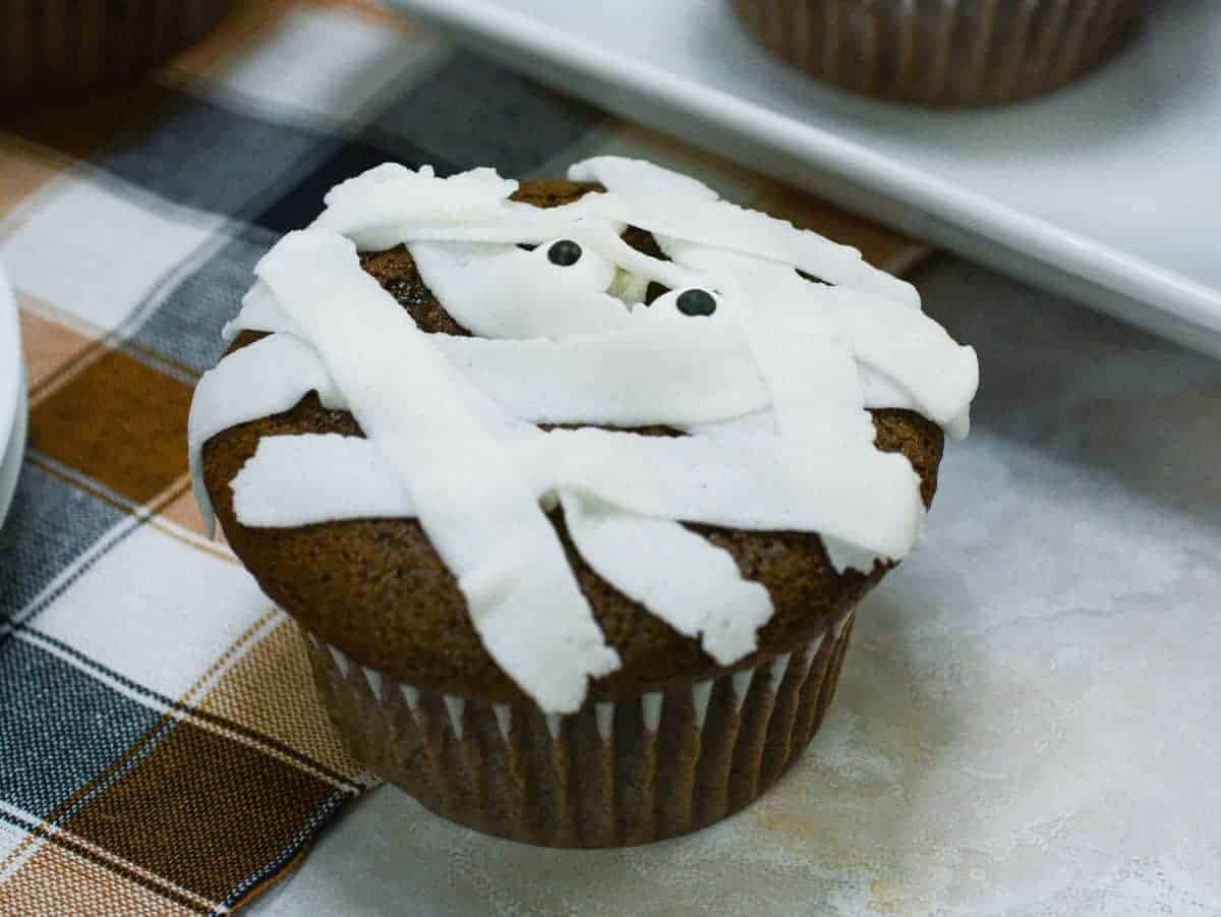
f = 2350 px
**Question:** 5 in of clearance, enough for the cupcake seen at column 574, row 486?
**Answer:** yep

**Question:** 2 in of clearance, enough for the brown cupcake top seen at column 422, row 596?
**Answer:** nope

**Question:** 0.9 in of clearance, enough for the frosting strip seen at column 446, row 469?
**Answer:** yep

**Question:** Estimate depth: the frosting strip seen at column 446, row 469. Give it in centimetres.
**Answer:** roughly 22.8 cm

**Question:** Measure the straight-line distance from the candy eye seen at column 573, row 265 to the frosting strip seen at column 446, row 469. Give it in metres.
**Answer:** roughly 0.030 m

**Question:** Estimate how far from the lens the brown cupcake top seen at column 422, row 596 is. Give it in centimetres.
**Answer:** roughly 22.9 cm

